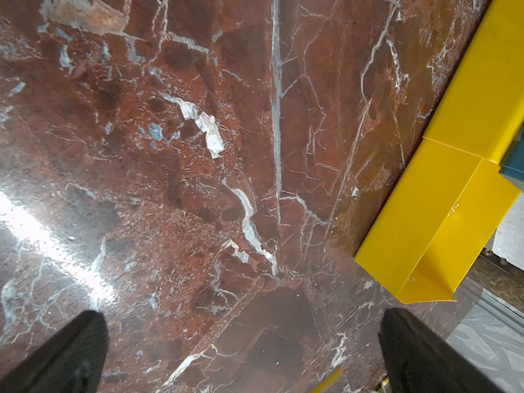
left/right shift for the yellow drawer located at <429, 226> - right 193 mm
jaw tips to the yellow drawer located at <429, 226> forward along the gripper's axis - 173 mm
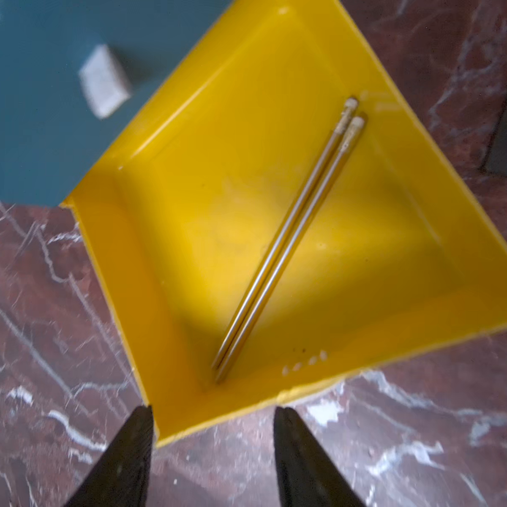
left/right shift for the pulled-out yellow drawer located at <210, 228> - left 3 mm
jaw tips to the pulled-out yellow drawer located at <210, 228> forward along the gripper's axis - 140 mm
